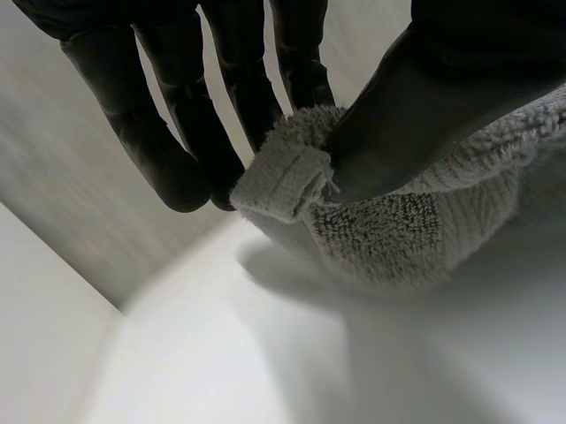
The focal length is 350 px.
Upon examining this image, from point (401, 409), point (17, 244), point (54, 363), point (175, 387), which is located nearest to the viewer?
point (401, 409)

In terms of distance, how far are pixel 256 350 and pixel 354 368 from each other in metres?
0.10

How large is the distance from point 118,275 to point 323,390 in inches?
22.89

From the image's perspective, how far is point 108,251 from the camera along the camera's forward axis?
2.196 ft

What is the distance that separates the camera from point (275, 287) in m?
0.36

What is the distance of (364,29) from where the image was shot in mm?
705

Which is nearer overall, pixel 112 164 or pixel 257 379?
pixel 257 379

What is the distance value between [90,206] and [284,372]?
1.794 ft

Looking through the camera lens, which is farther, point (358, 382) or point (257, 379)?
point (257, 379)

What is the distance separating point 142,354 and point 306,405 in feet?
0.95

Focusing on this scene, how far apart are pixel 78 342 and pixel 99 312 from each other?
10.9cm

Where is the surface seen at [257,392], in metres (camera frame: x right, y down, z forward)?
(-0.019, 0.131, 0.254)

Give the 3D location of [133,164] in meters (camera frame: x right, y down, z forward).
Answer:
(-0.282, -0.094, 0.648)

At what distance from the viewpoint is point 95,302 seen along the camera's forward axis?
62.7 cm

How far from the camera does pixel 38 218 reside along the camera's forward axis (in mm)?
626

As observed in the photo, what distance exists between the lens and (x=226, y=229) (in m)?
0.65

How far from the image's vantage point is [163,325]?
1.533ft

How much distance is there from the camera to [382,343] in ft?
0.73

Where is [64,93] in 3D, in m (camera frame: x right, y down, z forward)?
(-0.379, -0.210, 0.593)

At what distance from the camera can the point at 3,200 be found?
605 millimetres

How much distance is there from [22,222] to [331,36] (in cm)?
67.7

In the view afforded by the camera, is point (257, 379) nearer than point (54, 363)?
Yes

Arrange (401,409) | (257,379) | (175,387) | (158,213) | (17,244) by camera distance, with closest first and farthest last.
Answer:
(401,409), (257,379), (175,387), (17,244), (158,213)
